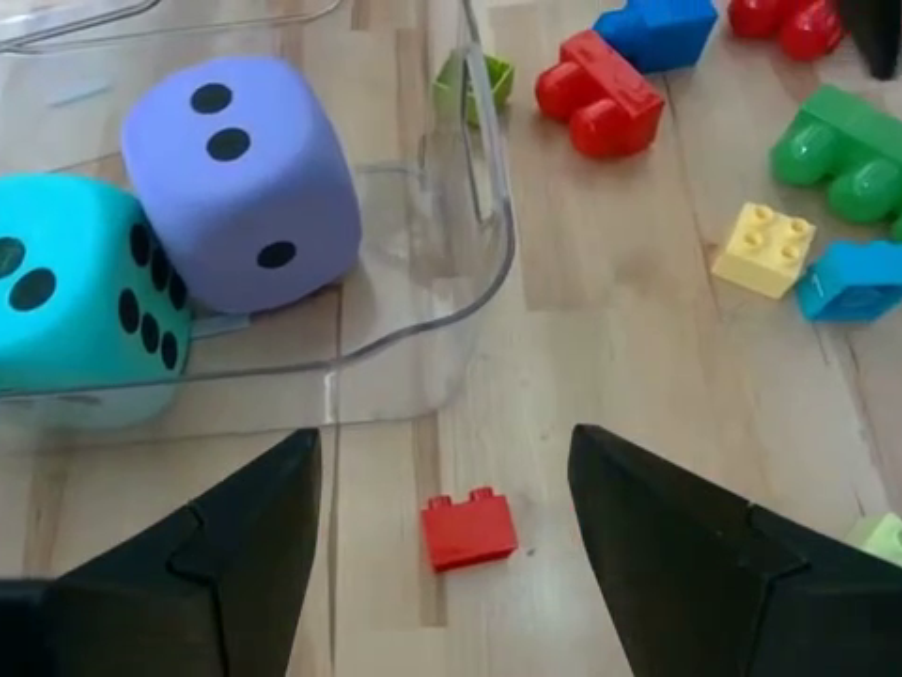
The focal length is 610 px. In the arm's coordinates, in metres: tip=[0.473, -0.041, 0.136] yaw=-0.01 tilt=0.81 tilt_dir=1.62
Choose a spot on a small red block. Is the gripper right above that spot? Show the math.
Small red block: at (466, 527)
Spot straight below the gripper: (446, 547)
Offset right in the image ≈ 0.008 m
Offset up in the image ≈ 0.006 m
Image right, in the arm's axes = (cos(yaw), sin(yaw)) = (cos(-0.01), sin(-0.01)) = (1.000, -0.010)
Image up, in the arm's axes = (-sin(yaw), cos(yaw)) = (0.010, 1.000)
Move = offset right * image right + offset up * image up = 0.008 * (1.000, -0.010) + 0.006 * (0.010, 1.000) = (0.008, 0.006) m
Goal = tip + move = (0.473, -0.041) + (0.008, 0.006) = (0.481, -0.035) m
Length of the move = sqrt(0.008^2 + 0.006^2) = 0.010 m
Lined up (within 0.02 m)? 0.010 < 0.02, so yes
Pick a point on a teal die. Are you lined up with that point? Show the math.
Teal die: at (40, 303)
Spot straight below the gripper: (446, 547)
Offset right in the image ≈ -0.136 m
Offset up in the image ≈ 0.073 m
Image right, in the arm's axes = (cos(yaw), sin(yaw)) = (cos(-0.01), sin(-0.01)) = (1.000, -0.010)
Image up, in the arm's axes = (-sin(yaw), cos(yaw)) = (0.010, 1.000)
Move = offset right * image right + offset up * image up = -0.136 * (1.000, -0.010) + 0.073 * (0.010, 1.000) = (-0.135, 0.074) m
Goal = tip + move = (0.473, -0.041) + (-0.135, 0.074) = (0.338, 0.033) m
Length of the move = sqrt((-0.135)^2 + 0.074^2) = 0.154 m
Lined up (within 0.02 m)? 0.154 >= 0.02, so no
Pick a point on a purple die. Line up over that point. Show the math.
Purple die: at (235, 162)
Spot straight below the gripper: (446, 547)
Offset right in the image ≈ -0.074 m
Offset up in the image ≈ 0.131 m
Image right, in the arm's axes = (cos(yaw), sin(yaw)) = (cos(-0.01), sin(-0.01)) = (1.000, -0.010)
Image up, in the arm's axes = (-sin(yaw), cos(yaw)) = (0.010, 1.000)
Move = offset right * image right + offset up * image up = -0.074 * (1.000, -0.010) + 0.131 * (0.010, 1.000) = (-0.073, 0.132) m
Goal = tip + move = (0.473, -0.041) + (-0.073, 0.132) = (0.400, 0.091) m
Length of the move = sqrt((-0.073)^2 + 0.132^2) = 0.151 m
Lined up to begin with (within 0.02 m)? 0.151 >= 0.02, so no
